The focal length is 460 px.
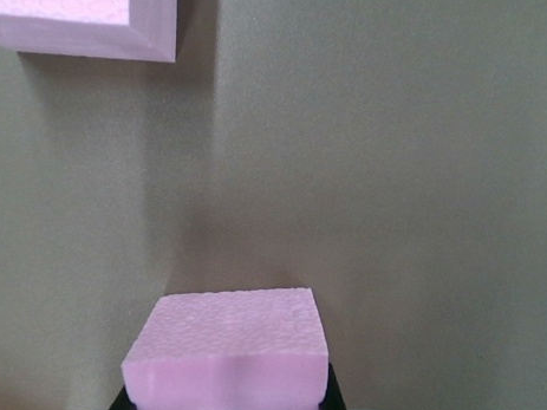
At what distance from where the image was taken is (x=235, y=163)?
0.559ft

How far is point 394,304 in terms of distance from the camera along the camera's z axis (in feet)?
0.592

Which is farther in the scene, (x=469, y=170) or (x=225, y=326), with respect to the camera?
(x=469, y=170)

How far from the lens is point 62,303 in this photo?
179 millimetres

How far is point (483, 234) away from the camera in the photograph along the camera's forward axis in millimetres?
177

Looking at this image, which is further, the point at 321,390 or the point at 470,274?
the point at 470,274

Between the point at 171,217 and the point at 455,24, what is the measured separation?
0.125m

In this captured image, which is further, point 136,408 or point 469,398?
point 469,398

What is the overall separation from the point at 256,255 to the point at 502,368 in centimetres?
11.0

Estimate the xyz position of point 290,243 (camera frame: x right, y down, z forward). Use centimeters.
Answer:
(0.6, 1.5, 17.6)

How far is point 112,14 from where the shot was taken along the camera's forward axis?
0.341 feet

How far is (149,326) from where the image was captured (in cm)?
14.0

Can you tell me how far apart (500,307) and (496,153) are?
61 mm

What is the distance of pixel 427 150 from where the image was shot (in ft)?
0.564

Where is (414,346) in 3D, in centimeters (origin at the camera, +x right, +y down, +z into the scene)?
(5.7, 5.7, 18.3)

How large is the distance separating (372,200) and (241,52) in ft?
0.238

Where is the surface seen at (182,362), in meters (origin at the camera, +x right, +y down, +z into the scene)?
(-0.023, 0.040, 0.116)

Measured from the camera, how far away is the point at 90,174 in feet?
0.560

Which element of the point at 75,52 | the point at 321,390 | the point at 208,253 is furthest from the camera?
the point at 208,253

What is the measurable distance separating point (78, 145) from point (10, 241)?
1.89 inches

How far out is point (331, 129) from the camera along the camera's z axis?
17.0 centimetres

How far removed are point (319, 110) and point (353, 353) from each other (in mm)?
97

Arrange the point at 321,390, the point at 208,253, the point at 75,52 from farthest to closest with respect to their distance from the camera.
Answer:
the point at 208,253 → the point at 75,52 → the point at 321,390
